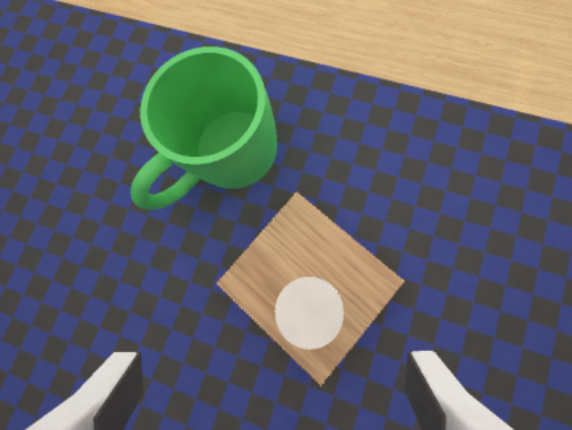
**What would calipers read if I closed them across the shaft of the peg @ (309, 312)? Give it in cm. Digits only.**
3.6

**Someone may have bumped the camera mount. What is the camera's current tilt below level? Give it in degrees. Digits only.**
77

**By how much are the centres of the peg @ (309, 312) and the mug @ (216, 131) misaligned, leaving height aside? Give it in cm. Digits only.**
12.7

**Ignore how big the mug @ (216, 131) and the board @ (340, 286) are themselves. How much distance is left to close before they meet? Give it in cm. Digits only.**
2.7

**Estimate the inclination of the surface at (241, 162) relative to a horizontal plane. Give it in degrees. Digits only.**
88

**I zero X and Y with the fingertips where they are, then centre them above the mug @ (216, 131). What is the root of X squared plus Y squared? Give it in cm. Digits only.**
13.9

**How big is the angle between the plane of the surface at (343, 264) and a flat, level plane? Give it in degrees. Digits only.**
0

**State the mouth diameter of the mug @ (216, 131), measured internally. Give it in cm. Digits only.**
6.5

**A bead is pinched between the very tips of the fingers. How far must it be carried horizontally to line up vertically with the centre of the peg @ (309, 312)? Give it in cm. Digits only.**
1.6

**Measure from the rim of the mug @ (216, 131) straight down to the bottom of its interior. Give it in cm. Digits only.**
6.9

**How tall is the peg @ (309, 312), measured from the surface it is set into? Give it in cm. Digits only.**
3.7

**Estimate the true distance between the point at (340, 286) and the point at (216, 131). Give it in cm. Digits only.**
14.5

